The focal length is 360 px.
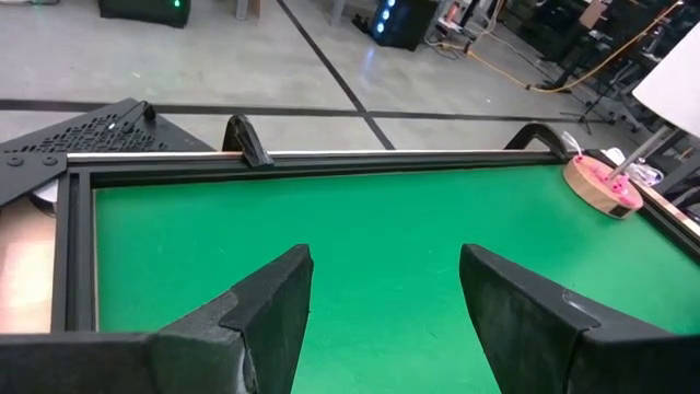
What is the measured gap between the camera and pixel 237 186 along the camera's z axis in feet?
0.995

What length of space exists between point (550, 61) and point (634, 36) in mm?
601

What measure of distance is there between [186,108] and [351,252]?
91.4 cm

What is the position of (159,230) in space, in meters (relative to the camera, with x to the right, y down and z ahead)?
(-0.136, 0.022, 0.246)

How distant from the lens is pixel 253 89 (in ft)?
3.968

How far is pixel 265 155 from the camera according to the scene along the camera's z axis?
31.4 cm

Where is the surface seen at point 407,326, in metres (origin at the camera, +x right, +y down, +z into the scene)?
(0.043, 0.100, 0.276)

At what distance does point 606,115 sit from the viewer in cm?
266.0

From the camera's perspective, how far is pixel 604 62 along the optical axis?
229.2cm

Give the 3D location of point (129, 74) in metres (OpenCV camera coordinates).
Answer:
(-0.649, -0.361, 1.019)

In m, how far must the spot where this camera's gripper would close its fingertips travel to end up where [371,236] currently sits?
0.220

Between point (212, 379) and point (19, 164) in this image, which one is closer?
point (212, 379)

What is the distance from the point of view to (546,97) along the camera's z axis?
2516 millimetres

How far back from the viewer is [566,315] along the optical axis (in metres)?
0.063

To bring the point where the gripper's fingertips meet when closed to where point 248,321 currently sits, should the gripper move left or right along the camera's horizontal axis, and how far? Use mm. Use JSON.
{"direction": "left", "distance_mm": 28}

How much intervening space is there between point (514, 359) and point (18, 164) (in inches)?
11.23

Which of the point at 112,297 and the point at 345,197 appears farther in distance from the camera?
the point at 345,197

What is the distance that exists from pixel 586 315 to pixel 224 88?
1.243 m

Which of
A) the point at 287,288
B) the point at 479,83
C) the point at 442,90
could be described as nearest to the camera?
the point at 287,288

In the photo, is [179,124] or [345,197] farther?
[179,124]

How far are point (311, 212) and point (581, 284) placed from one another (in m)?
0.325

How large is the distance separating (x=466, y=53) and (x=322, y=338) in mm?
2378

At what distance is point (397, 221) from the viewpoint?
357 millimetres

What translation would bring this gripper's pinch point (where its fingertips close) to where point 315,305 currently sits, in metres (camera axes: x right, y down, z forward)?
(-0.037, 0.059, 0.149)

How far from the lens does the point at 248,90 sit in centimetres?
119.3

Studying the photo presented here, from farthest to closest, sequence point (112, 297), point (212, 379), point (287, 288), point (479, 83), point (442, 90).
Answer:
point (479, 83) → point (442, 90) → point (112, 297) → point (287, 288) → point (212, 379)

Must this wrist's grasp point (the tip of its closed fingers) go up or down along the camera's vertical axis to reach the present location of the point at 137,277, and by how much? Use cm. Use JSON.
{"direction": "down", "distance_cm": 2.9}
